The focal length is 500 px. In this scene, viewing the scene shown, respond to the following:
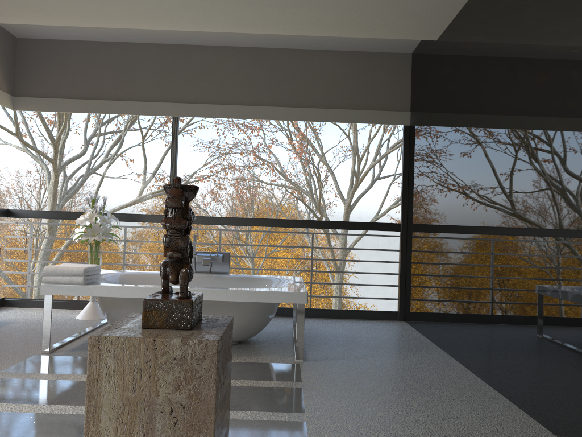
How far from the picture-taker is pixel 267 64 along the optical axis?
566 centimetres

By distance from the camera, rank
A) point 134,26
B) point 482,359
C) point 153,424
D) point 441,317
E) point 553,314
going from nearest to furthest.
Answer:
point 153,424 → point 553,314 → point 482,359 → point 441,317 → point 134,26

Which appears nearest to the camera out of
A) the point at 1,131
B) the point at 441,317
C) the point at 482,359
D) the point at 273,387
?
the point at 273,387

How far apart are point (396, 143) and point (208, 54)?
14.0m

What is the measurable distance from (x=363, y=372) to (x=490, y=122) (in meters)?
1.90

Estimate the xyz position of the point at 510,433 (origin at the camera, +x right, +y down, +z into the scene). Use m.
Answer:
(1.07, 1.07, 2.46)

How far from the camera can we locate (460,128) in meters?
3.97

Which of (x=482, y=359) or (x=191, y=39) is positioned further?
(x=191, y=39)

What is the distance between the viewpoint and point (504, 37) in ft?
10.5

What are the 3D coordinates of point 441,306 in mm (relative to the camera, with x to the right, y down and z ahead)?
(1282, 789, 4282)

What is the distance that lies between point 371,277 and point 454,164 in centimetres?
360

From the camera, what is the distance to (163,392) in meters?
1.12

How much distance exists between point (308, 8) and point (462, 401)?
3.15 meters

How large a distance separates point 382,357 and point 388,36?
287 centimetres

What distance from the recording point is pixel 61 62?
5.64 metres

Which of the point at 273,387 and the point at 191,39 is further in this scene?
the point at 191,39

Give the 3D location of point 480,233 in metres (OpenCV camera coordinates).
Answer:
(1.31, 0.14, 3.49)

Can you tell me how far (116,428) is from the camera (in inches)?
43.9

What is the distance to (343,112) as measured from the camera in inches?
222

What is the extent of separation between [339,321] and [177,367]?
4.43 meters

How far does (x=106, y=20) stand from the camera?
4545 millimetres

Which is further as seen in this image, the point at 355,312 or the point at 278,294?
the point at 355,312

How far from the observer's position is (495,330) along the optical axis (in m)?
3.19
